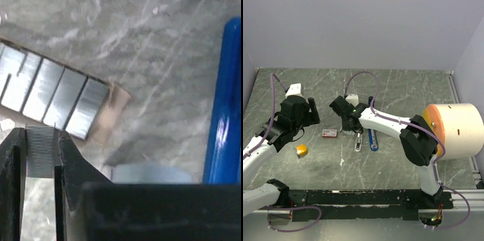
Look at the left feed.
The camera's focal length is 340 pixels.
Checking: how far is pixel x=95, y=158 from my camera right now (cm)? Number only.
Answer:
21.1
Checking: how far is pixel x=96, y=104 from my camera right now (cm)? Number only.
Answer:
19.2
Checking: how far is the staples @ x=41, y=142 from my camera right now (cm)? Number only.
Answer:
14.7
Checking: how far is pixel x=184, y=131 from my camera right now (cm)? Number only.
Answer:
21.1
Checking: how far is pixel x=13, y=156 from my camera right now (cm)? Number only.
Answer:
11.1
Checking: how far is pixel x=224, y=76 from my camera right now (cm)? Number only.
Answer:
19.6
